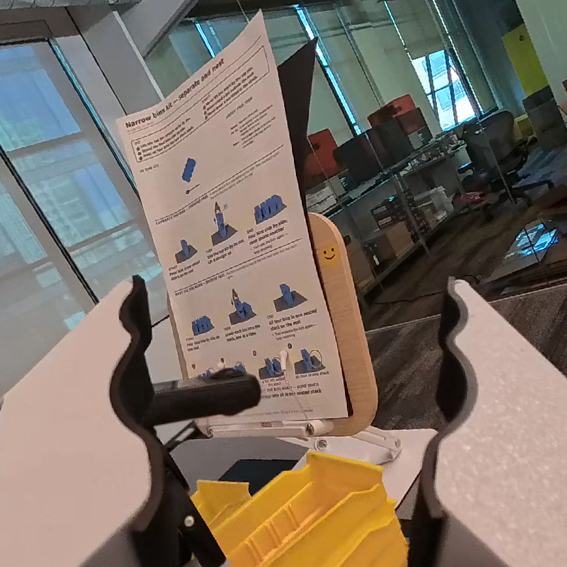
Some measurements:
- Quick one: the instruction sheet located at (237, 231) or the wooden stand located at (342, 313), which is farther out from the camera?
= instruction sheet
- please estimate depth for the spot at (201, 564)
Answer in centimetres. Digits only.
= 33.2
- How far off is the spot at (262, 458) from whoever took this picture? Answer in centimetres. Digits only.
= 86.9
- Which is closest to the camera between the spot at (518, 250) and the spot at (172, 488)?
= spot at (172, 488)
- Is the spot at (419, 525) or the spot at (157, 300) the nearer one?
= spot at (419, 525)
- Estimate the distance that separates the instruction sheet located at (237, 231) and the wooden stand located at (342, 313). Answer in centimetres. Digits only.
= 17.9
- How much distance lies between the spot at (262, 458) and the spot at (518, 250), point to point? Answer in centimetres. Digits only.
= 289.3
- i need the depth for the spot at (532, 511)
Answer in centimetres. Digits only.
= 6.8
